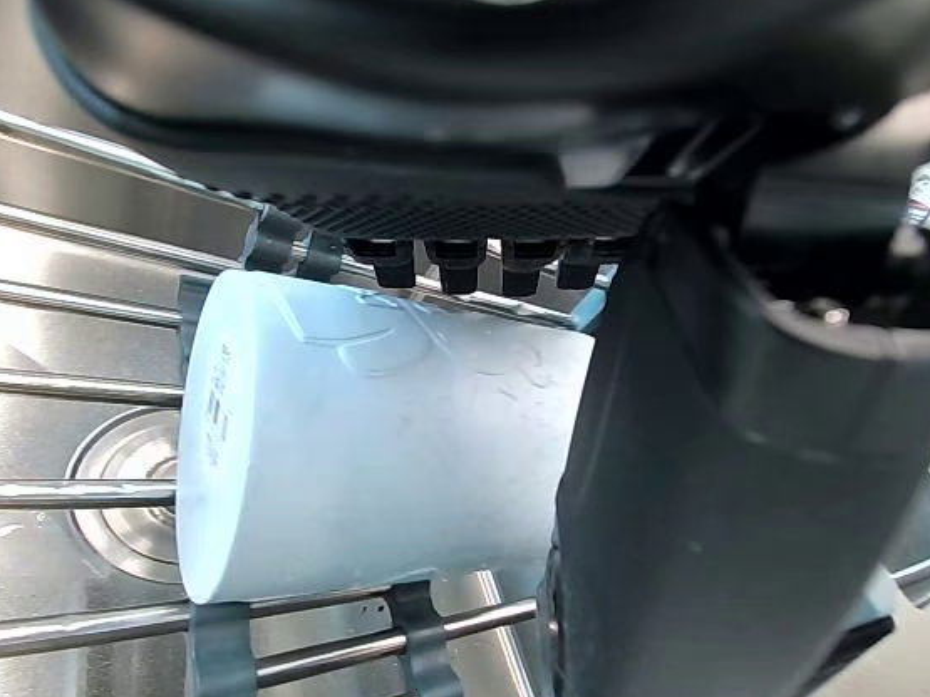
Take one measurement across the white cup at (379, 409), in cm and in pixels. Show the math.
Actual span ≈ 6.0 cm
Edges: (345, 586), (401, 300)
Span in pixels = √((401 − 345)² + (586 − 300)²) = 291 px
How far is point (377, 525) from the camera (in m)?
0.096
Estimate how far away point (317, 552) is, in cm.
9.2
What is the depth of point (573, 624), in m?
0.068
